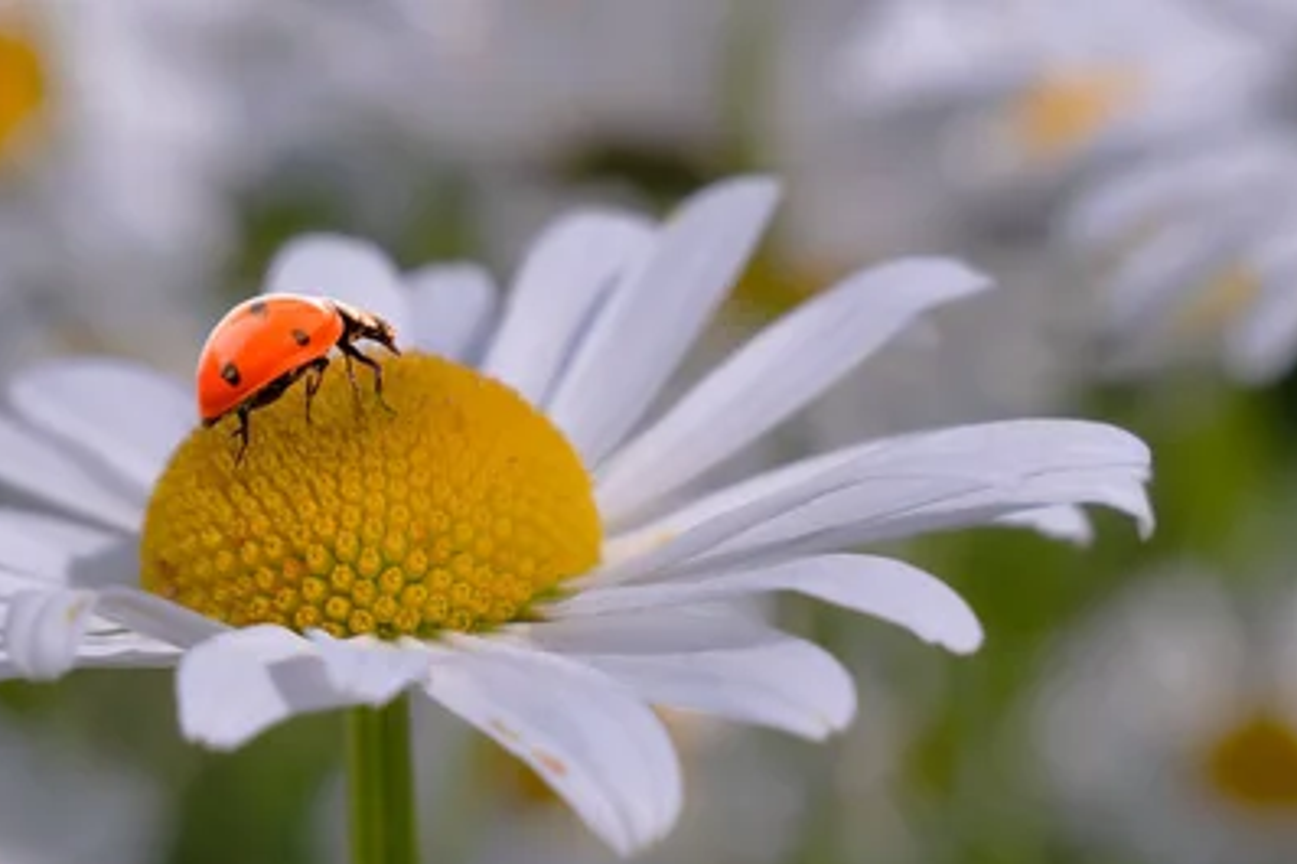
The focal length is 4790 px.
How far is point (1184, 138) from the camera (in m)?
0.26
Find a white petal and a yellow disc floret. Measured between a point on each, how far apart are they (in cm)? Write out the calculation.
White petal: at (894, 493), depth ≈ 16.1 cm
Yellow disc floret: at (376, 510), depth ≈ 17.1 cm
Offset across the image ≈ 1.8 cm
Depth offset = 17.1 - 16.1 = 1.0 cm
Distance = √(offset across the image² + depth offset²) = √(1.8² + 1.0²) = 2.1 cm
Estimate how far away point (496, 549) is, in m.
0.17
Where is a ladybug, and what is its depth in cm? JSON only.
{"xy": [281, 353], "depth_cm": 17.3}
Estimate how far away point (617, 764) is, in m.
0.15
